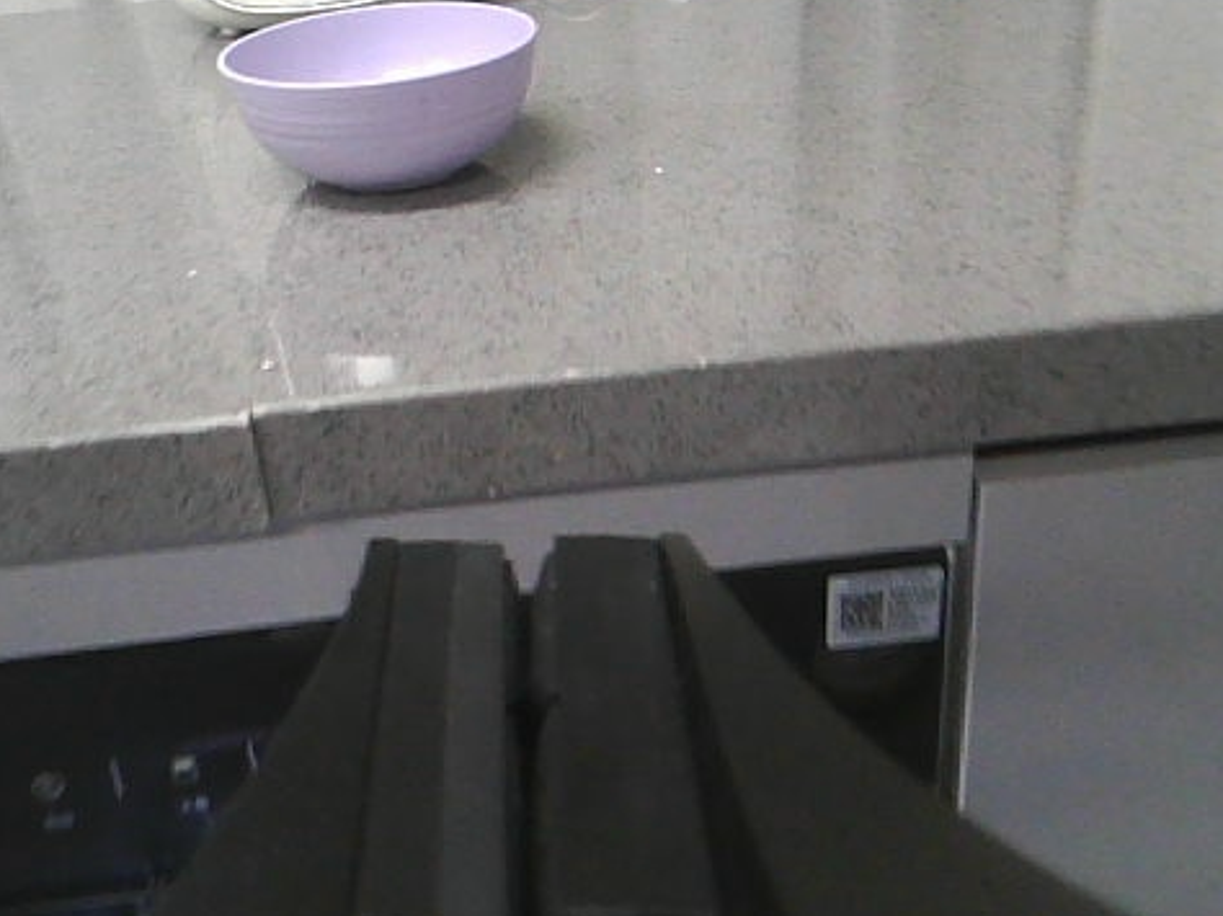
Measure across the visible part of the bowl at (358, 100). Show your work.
Actual size ≈ 11.5 cm
Endpoints: (241, 112), (528, 83)
Size in pixels = √((528 - 241)² + (112 - 83)²) = 288 px
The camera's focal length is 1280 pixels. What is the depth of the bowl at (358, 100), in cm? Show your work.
Depth = focal length · actual size / size in pixels = 1280 · 11.5 / 288 = 51.1 cm
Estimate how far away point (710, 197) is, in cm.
50.4
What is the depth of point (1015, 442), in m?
0.41
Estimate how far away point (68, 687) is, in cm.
43.6
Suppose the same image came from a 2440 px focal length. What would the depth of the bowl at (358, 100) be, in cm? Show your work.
Depth = focal length · actual size / size in pixels = 2440 · 11.5 / 288 = 97.4 cm
